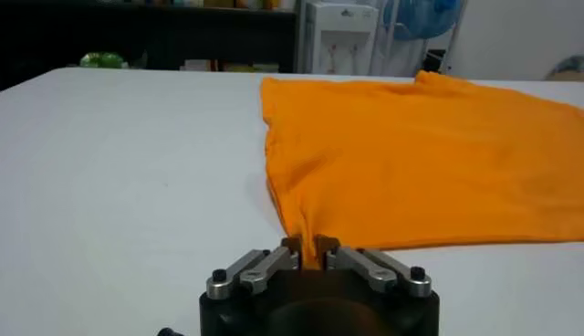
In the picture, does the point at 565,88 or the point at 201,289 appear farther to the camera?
the point at 565,88

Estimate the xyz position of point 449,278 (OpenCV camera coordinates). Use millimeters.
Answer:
(110, 76, 212)

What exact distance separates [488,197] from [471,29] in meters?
2.01

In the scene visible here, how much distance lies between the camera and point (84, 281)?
0.643 ft

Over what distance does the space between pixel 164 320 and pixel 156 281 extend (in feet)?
0.10

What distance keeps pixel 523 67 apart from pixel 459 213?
2.35 m

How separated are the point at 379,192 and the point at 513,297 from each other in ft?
0.42

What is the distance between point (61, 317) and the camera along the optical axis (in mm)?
175

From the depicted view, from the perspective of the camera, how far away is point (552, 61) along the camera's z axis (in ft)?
6.59

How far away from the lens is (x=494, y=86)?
65.4 cm

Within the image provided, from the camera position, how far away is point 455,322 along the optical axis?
0.600ft

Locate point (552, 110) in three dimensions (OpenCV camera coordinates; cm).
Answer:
(44.4, -10.4, 51.0)

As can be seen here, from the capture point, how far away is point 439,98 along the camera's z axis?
542mm

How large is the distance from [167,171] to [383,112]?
324mm

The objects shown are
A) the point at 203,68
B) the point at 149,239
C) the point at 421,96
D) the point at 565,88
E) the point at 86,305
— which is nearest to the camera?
the point at 86,305

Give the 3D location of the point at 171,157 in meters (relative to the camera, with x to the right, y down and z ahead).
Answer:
(-0.139, -0.015, 0.335)

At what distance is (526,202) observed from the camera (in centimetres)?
28.9

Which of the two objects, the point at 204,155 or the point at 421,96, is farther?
the point at 421,96

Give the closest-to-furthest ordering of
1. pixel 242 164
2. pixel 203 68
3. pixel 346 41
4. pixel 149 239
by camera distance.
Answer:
1. pixel 149 239
2. pixel 242 164
3. pixel 346 41
4. pixel 203 68

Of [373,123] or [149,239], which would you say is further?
[373,123]

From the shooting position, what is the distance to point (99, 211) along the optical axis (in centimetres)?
25.4

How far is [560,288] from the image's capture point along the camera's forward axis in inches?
8.21

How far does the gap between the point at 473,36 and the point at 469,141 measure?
1.90 metres
